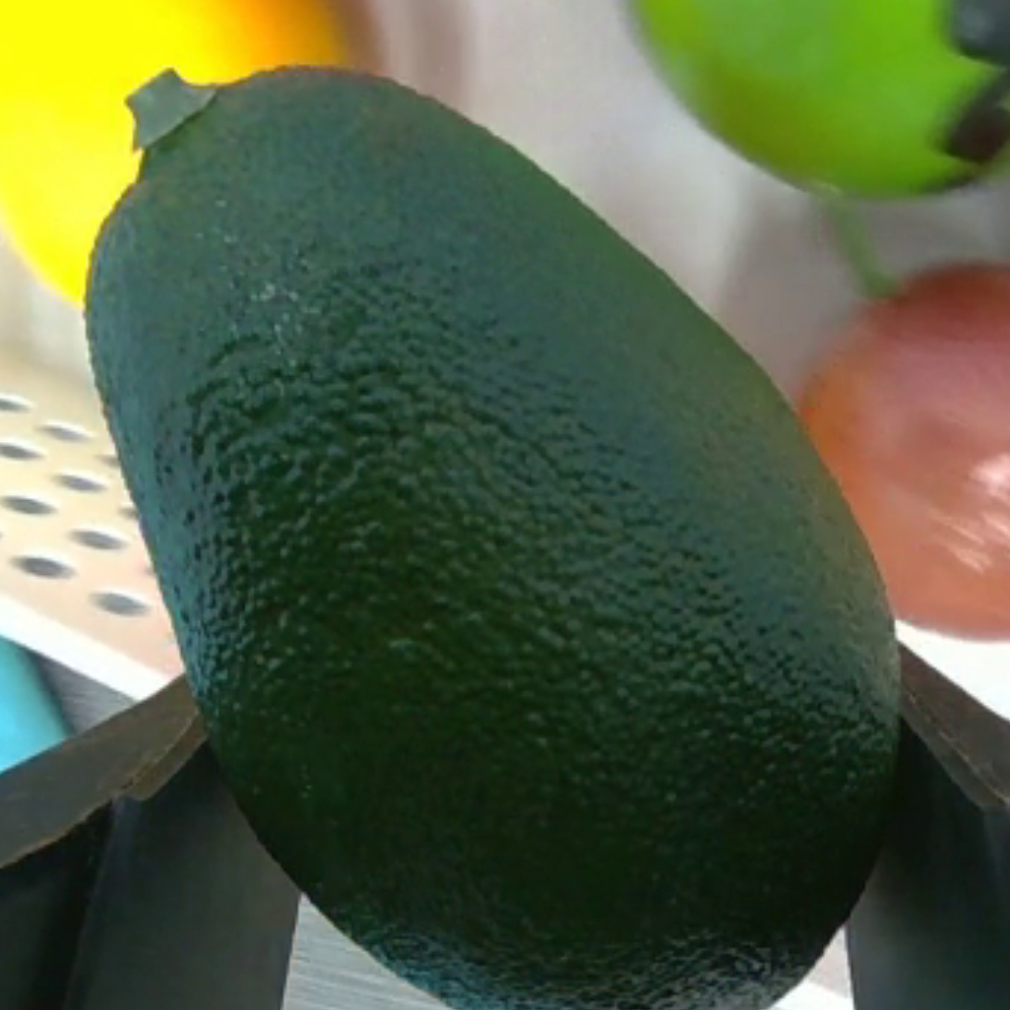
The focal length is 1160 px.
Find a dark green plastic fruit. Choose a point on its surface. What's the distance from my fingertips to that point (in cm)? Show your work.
Where the fingertips would meet: pixel (565, 639), depth ≈ 14.9 cm
Dark green plastic fruit: pixel (518, 574), depth ≈ 8.3 cm
Forward = object depth − fingertip depth = 8.3 − 14.9 = -6.6 cm
Right of the fingertips ≈ -0.2 cm
Down from the fingertips ≈ -1.2 cm
Total distance = √(forward² + right² + down²) = √((-6.6)² + (-0.2)² + (-1.2)²) = 6.7 cm
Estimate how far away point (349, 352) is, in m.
0.08
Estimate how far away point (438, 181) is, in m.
0.09
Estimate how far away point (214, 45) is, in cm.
17.8
